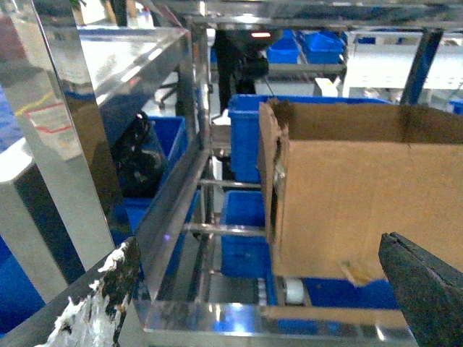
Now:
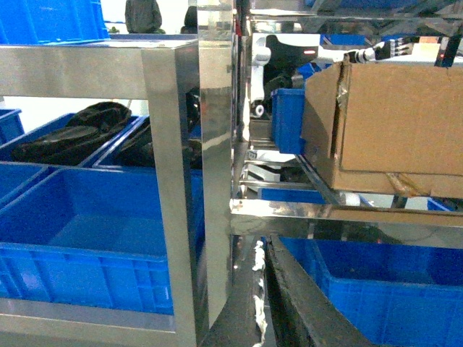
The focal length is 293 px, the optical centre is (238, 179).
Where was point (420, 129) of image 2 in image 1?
[376, 215]
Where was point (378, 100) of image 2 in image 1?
[324, 185]
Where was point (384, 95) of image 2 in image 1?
[331, 179]
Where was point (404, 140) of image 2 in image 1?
[356, 228]
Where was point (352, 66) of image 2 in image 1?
[290, 145]
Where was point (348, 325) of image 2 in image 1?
on the gripper
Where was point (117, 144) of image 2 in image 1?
hidden
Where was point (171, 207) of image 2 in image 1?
hidden
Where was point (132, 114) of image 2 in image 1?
hidden
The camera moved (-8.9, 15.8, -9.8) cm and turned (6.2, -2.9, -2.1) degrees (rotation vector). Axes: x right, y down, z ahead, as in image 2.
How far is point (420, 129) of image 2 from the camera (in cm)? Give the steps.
In image 1: (376, 215)
Lens distortion: small
With the camera's turn undone = (376, 215) rotated by (-6.2, 2.9, 2.1) degrees = (396, 255)
Shift in y = 255 - 129 = 126 px
Pixels from centre = 255 - 179 = 76 px
Depth = (focal length × move down - pixels from centre × move ahead) / shift = (293 × 15.8 - 76 × (-9.8)) / 126 = (4629.4 - (-744.8)) / 126 = 5374.2 / 126 = 42.7 cm
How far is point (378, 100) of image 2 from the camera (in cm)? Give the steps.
In image 1: (324, 185)
Lens distortion: small
With the camera's turn undone = (324, 185) rotated by (-6.2, 2.9, 2.1) degrees = (340, 221)
Shift in y = 221 - 100 = 121 px
Pixels from centre = 221 - 179 = 42 px
Depth = (focal length × move down - pixels from centre × move ahead) / shift = (293 × 15.8 - 42 × (-9.8)) / 121 = (4629.4 - (-411.6)) / 121 = 5041 / 121 = 41.7 cm
